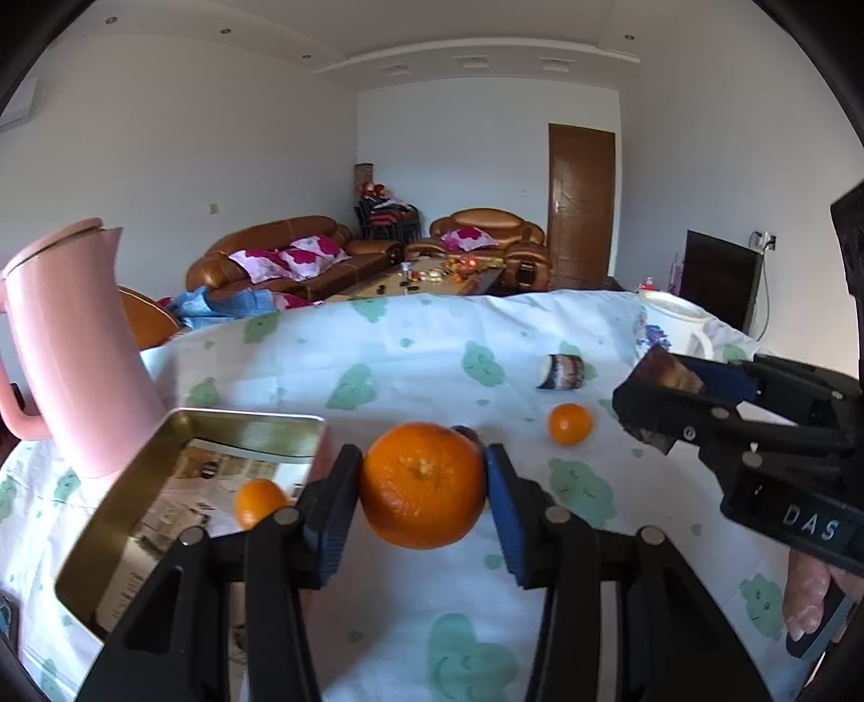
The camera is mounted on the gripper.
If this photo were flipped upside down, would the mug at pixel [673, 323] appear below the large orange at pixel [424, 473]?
Yes

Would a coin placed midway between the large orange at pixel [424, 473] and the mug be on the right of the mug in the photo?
No

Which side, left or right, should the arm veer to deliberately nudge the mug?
Right

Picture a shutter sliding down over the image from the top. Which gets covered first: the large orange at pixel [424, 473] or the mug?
The mug

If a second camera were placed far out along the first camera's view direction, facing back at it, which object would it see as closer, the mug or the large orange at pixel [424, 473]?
The mug

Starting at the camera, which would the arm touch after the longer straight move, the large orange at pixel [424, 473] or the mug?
The mug

